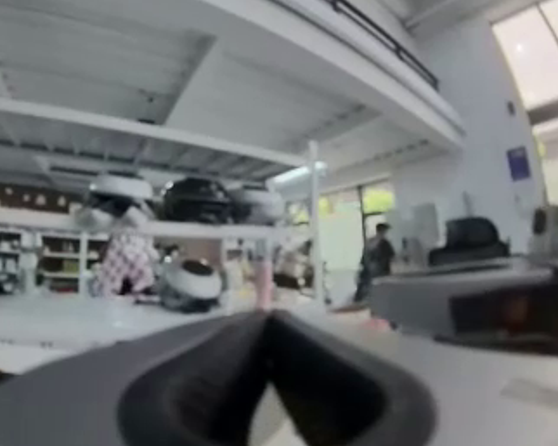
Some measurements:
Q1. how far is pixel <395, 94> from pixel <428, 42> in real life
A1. 294 centimetres

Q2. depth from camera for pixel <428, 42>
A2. 363 centimetres

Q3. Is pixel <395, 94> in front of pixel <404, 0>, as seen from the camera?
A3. yep

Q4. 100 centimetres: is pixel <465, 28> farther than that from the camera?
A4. yep

